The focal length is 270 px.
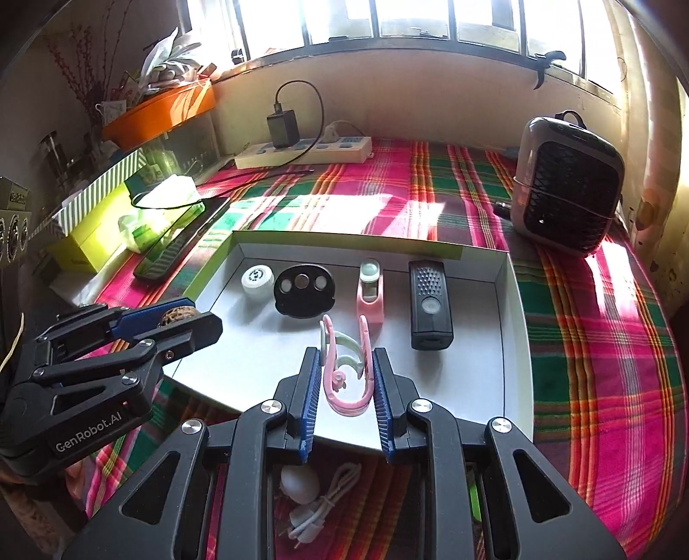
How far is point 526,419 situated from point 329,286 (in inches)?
6.16

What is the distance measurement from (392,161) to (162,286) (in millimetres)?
375

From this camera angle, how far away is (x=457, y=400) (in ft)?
0.469

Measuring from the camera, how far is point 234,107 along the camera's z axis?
1.518 feet

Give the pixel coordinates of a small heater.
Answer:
(569, 185)

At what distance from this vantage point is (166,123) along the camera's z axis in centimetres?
33.8

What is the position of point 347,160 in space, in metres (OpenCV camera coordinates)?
(0.008, -0.205, 0.387)

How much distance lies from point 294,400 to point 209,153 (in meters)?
0.623

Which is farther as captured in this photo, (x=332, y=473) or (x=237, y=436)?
(x=332, y=473)

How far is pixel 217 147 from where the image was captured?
0.519m

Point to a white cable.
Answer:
[319, 504]

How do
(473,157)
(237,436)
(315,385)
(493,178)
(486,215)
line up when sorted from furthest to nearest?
(473,157), (493,178), (486,215), (315,385), (237,436)

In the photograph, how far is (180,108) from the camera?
346 mm

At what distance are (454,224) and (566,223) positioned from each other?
124 mm

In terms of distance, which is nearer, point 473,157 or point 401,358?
point 401,358

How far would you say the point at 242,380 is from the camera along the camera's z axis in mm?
169

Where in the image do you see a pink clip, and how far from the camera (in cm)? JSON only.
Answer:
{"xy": [370, 293], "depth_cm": 18.6}

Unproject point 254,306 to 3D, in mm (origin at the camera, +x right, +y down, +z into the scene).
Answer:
(-73, 14, 212)

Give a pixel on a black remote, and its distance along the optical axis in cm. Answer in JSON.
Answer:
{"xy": [429, 297], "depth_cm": 17.0}

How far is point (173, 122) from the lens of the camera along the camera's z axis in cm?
34.8

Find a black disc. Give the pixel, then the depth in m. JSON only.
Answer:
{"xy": [305, 290], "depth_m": 0.196}

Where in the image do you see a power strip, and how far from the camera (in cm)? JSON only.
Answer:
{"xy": [345, 151], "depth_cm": 37.8}

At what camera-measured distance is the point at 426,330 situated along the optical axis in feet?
0.506
